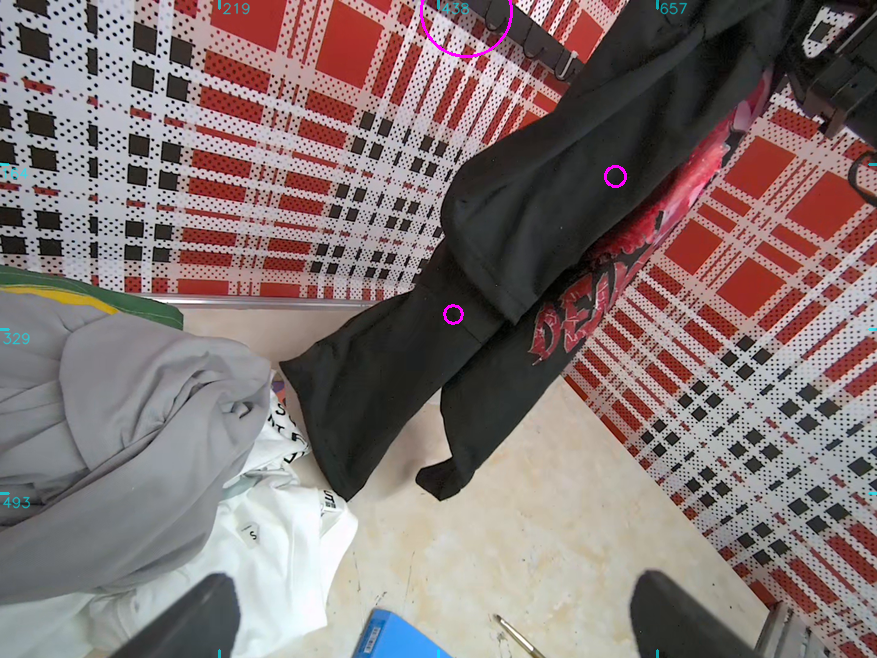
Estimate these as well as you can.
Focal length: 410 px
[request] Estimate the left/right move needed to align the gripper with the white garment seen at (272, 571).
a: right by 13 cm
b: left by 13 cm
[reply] b
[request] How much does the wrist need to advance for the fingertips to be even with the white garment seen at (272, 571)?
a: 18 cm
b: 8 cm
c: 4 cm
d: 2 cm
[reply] a
